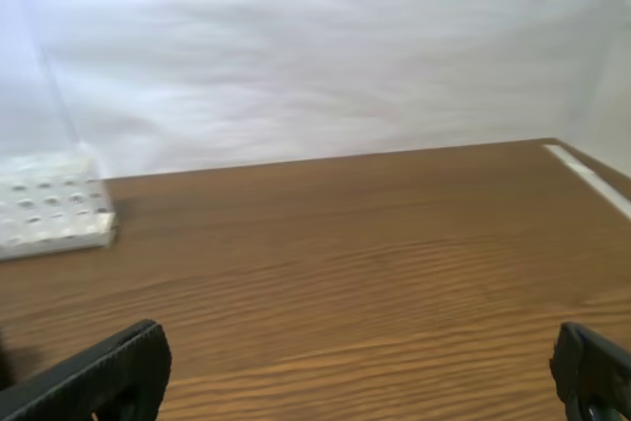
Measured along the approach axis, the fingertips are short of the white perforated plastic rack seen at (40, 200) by 24.4 centimeters.
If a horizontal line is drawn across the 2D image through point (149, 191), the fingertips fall below it.
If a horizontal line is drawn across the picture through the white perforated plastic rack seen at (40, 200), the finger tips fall below it.
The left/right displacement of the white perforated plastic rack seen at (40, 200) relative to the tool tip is 32.8 centimeters left.
